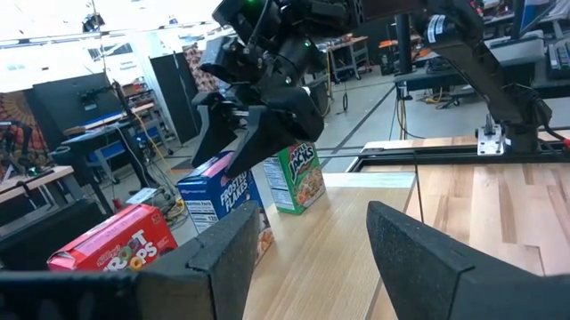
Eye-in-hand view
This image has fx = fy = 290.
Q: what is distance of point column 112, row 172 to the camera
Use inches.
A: Roughly 159.2 in.
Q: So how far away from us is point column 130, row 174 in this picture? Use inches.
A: Roughly 163.1 in.
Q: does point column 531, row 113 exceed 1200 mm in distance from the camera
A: No.
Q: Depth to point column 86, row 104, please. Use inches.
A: It's 111.7 in away.
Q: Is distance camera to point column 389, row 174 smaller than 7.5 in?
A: No.
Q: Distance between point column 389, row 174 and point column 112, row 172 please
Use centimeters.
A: My estimate is 446.0 cm.
